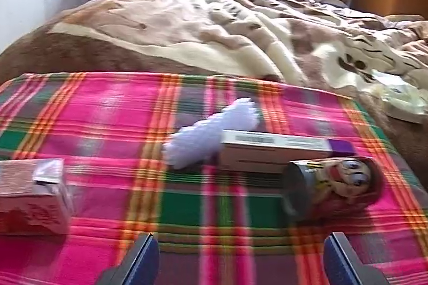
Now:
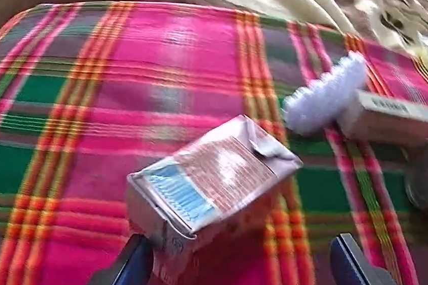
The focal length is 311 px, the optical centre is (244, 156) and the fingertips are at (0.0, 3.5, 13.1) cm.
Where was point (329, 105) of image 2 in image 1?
[203, 144]
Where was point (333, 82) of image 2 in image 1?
[204, 125]
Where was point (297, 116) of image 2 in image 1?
[172, 154]
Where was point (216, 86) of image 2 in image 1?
[125, 136]
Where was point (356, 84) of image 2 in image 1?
[232, 125]
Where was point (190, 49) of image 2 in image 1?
[116, 109]
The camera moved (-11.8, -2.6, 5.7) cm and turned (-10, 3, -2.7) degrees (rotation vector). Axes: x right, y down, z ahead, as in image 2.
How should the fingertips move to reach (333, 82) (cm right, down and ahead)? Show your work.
In image 1: (204, 125)
Lens distortion: small
Without the rotation = (204, 125) rotated by (10, -3, 2.7) degrees = (189, 66)
Disparity in x = 189 - 333 = -144 px
Pixels from centre = 189 - 244 = -55 px
Depth = (focal length × move right - pixels from centre × move ahead) / disparity = (311 × (-11.8) - (-55) × 5.7) / (-144) = (-3669.8 - (-313.5)) / (-144) = -3356.3 / (-144) = 23.3 cm
Right of the camera ≈ 7.0 cm
Down from the camera ≈ -5.9 cm
From the fingertips = (right, down, depth) - fingertips = (7.0, -5.9, 23.3) - (0.0, 3.5, 13.1) = (7.0, -9.4, 10.2) cm
Is that point where the fingertips would close? no
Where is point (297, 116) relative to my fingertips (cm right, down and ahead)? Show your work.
In image 1: (172, 154)
Lens distortion: small
Without the rotation = (172, 154) rotated by (10, -3, 2.7) degrees = (155, 95)
Disparity in x = 155 - 297 = -142 px
Pixels from centre = 155 - 244 = -89 px
Depth = (focal length × move right - pixels from centre × move ahead) / disparity = (311 × (-11.8) - (-89) × 5.7) / (-142) = (-3669.8 - (-507.3)) / (-142) = -3162.5 / (-142) = 22.3 cm
Right of the camera = (x - centre x) × depth / focal length = (297 - 244) × 22.3 / 311 = 3.8 cm
Down from the camera = (y - centre y) × depth / focal length = (116 - 156) × 22.3 / 311 = -2.9 cm
From the fingertips = (right, down, depth) - fingertips = (3.8, -2.9, 22.3) - (0.0, 3.5, 13.1) = (3.8, -6.4, 9.2) cm
Is that point where the fingertips would close? no
